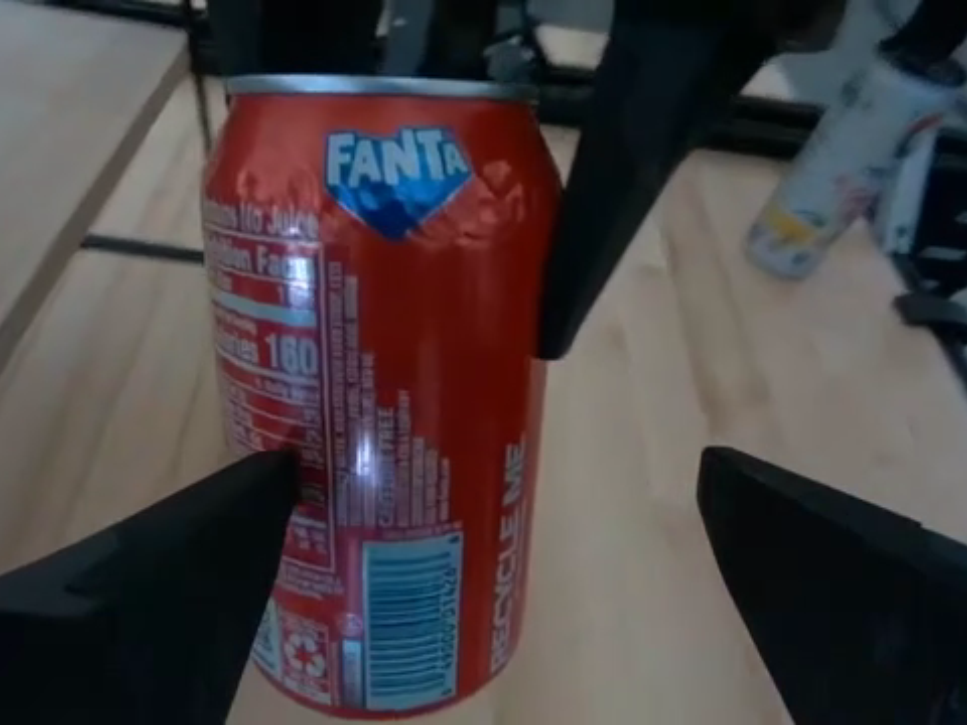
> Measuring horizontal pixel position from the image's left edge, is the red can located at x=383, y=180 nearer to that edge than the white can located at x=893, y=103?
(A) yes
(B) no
(A) yes
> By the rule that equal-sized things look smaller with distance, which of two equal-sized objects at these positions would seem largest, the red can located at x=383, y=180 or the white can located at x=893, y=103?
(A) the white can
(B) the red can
(B) the red can
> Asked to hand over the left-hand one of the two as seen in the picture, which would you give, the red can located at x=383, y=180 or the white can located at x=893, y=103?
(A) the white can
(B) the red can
(B) the red can
